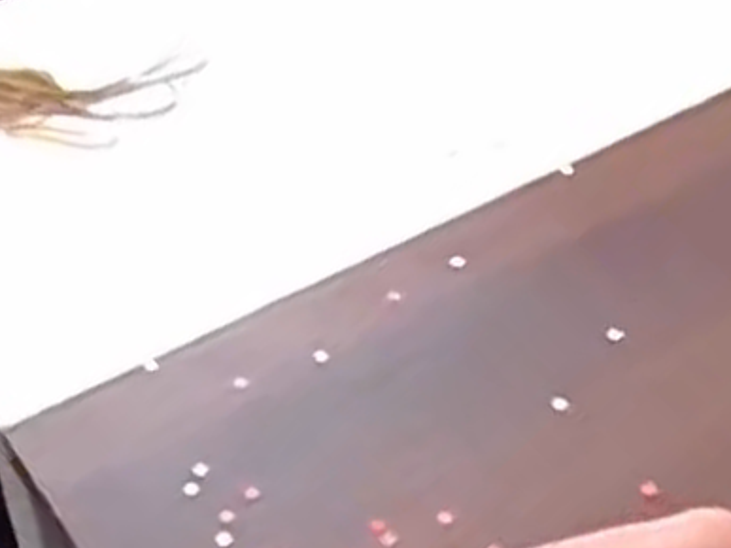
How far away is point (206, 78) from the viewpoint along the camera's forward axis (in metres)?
0.681

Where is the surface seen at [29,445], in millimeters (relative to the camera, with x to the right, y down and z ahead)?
(-122, 62, 503)

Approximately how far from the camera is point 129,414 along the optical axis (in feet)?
1.689

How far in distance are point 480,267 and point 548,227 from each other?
0.037 metres

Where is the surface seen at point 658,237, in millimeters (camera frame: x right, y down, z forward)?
(114, -15, 582)

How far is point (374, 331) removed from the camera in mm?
541

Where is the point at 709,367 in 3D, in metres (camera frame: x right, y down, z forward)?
(0.121, 0.033, 0.529)

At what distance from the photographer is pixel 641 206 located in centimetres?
59.8

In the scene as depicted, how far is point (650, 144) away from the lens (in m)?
0.632

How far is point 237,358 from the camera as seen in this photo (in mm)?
536

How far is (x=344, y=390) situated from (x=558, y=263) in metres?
0.107

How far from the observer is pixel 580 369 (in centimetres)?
52.8

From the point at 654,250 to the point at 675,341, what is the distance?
0.163 ft

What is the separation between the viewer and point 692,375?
0.526 metres

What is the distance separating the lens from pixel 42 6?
0.730 metres

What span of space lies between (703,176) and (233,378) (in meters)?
0.220
